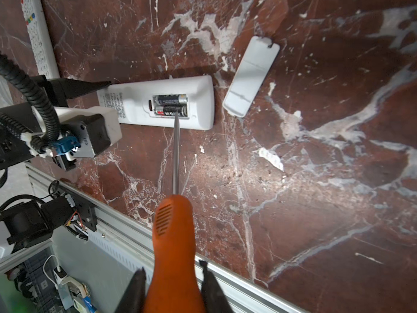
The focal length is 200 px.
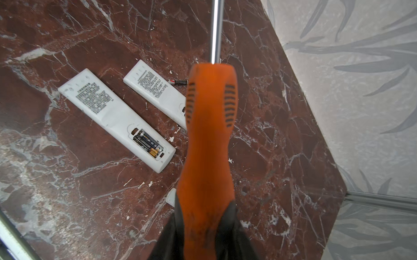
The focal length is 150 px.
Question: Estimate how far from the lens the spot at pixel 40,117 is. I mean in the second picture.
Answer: 196 mm

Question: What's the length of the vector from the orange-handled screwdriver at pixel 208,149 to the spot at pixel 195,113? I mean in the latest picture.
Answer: 15 mm

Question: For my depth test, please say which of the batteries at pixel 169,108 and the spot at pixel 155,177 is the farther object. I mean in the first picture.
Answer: the spot at pixel 155,177

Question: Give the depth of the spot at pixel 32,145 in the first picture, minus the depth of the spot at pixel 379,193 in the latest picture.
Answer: -433 mm

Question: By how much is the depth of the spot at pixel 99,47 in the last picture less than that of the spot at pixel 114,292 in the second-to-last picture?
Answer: 237 mm

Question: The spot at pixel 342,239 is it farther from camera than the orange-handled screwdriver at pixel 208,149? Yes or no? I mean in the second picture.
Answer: yes

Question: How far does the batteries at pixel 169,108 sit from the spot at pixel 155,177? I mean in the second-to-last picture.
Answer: 112 mm

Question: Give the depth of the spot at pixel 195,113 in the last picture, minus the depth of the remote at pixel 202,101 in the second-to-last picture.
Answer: -144 mm

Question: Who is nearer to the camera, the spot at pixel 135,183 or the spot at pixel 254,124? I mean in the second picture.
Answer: the spot at pixel 135,183

